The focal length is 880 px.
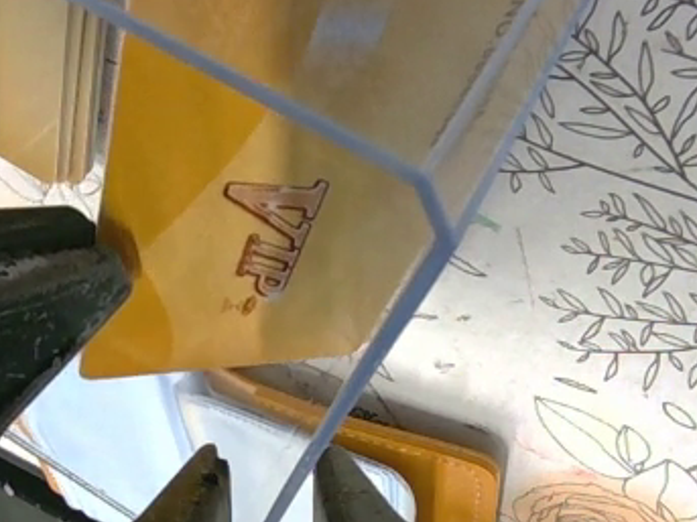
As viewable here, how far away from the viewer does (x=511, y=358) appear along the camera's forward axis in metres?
0.172

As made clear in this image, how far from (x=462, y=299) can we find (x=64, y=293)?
0.081 meters

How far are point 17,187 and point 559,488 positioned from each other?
5.60 inches

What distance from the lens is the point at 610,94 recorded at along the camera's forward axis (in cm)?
13.2

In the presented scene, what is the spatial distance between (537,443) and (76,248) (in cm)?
10.8

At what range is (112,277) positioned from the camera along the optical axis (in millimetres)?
119

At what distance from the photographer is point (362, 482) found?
0.122 metres

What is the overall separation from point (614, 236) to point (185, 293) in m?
0.069

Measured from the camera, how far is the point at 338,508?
110 mm

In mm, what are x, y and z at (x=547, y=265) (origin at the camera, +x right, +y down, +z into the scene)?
(34, 1, 154)

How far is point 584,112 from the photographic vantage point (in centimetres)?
13.5

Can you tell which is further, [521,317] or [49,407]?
[49,407]

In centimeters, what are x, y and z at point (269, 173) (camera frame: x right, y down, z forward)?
(-1.2, -1.2, 12.7)

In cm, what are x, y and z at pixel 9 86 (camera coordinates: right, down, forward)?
(-6.3, -3.2, 16.2)

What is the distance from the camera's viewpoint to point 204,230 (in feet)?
0.417

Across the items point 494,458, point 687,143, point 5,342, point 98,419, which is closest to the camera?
point 5,342

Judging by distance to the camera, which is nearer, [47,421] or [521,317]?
[521,317]

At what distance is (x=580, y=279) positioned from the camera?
6.06 inches

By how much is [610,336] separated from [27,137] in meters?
0.115

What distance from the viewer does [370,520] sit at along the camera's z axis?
0.105m

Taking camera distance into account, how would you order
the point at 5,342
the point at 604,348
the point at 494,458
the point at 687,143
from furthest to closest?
the point at 494,458
the point at 604,348
the point at 687,143
the point at 5,342

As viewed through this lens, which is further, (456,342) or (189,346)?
(456,342)
